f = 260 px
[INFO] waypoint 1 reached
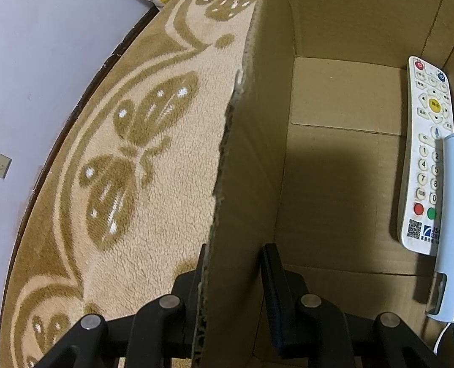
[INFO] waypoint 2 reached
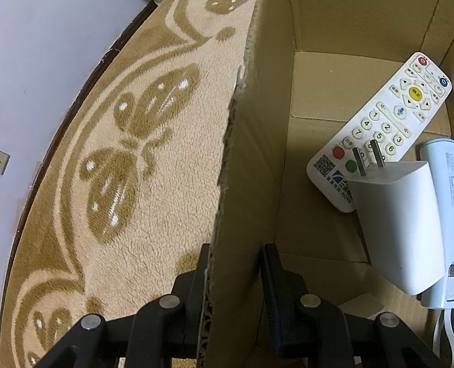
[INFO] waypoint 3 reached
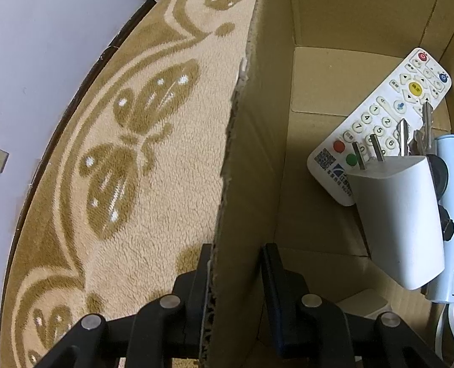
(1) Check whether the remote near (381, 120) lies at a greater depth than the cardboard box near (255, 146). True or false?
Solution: true
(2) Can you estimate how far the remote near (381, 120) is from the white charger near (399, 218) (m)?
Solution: about 0.078 m
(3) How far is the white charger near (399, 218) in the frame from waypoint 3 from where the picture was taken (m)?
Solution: about 0.094 m
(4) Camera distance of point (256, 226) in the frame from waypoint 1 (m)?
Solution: about 0.108 m
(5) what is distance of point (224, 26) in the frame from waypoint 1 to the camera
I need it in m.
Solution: about 0.264 m
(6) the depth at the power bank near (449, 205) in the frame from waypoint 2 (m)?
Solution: about 0.112 m
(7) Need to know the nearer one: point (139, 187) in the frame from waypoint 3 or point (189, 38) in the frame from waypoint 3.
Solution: point (139, 187) in the frame from waypoint 3
